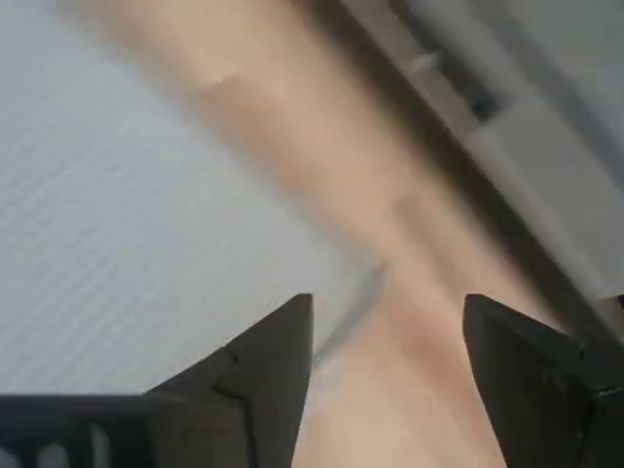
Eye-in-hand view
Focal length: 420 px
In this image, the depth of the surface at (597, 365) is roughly 6.3 centimeters.
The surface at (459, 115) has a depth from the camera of 26.2 centimeters.
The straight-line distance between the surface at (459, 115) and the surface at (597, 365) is 22.7 centimeters.
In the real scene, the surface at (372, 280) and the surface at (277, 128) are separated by 10.3 centimeters, point to point.
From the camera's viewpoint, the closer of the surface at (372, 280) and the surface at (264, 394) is the surface at (264, 394).
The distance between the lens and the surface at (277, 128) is 24.8 centimeters.
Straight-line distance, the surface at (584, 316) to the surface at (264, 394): 25.2 centimeters.
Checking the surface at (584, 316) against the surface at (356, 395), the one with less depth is the surface at (356, 395).
